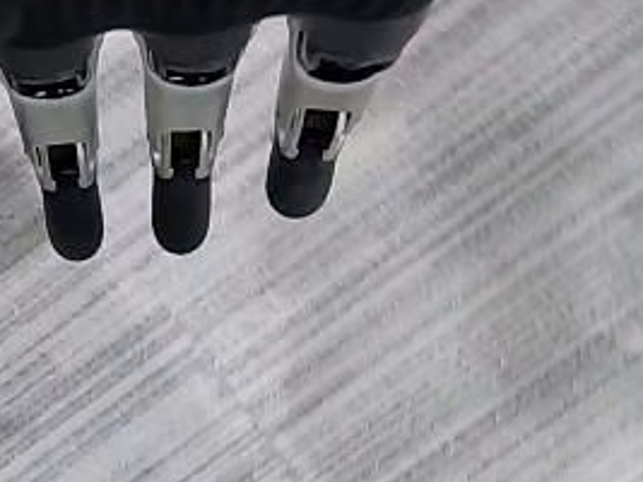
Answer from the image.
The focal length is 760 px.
From the viewpoint of this photo, the spot at pixel (299,15) is 3.9 inches away.
The distance between the camera and the spot at pixel (403,468) comes out to 23.8 inches.
The photo places the spot at pixel (189,379) at a depth of 23.8 inches.
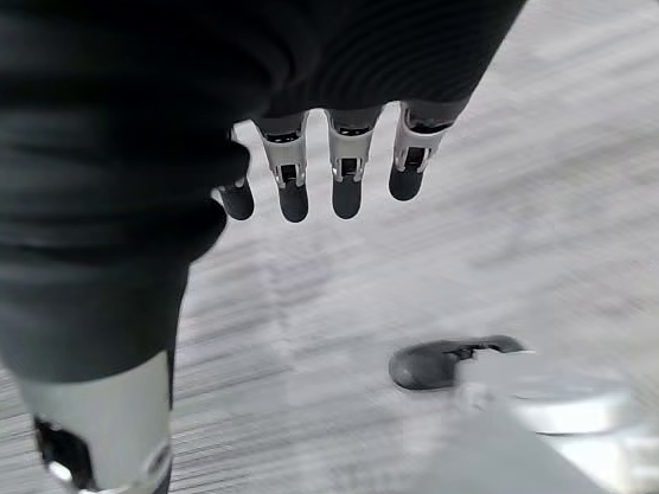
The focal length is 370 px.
From the viewpoint of this photo, the spot at pixel (218,286) is 27.3 inches away.
The distance between the camera and the spot at pixel (516,316) comes out to 22.6 inches.
The photo places the spot at pixel (267,238) at a depth of 26.9 inches.
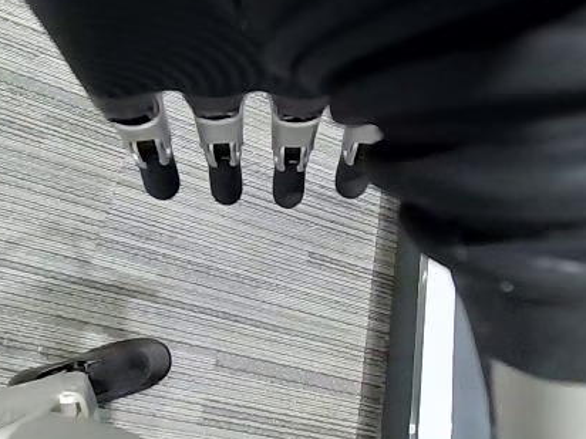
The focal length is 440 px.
From the viewpoint of this photo, the spot at pixel (270,326) is 25.4 inches away.
The distance between the camera and the spot at pixel (209,317) comes out to 24.1 inches.
The photo places the spot at pixel (30,243) at a depth of 21.5 inches.
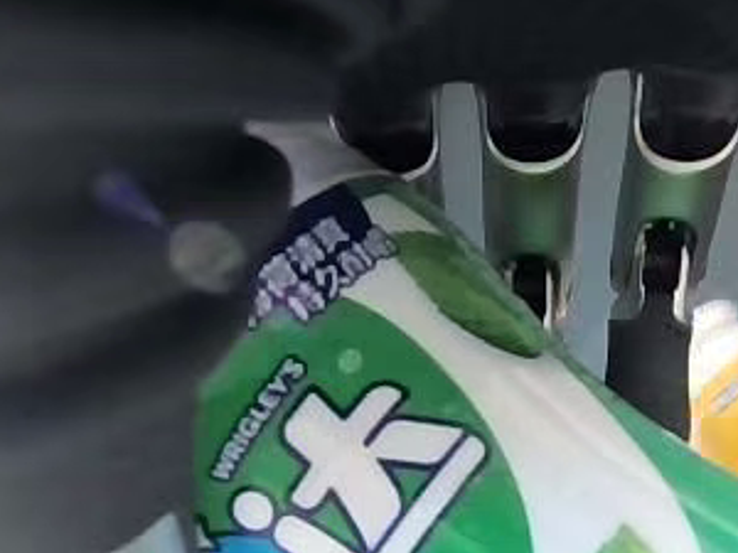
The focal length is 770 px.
From the viewpoint of this photo, the spot at pixel (525,492) is 3.0 inches away.
The distance between the camera and the spot at pixel (355,180) comes out to 4.0 inches.
The photo places the spot at pixel (507,165) at a depth of 4.5 inches.
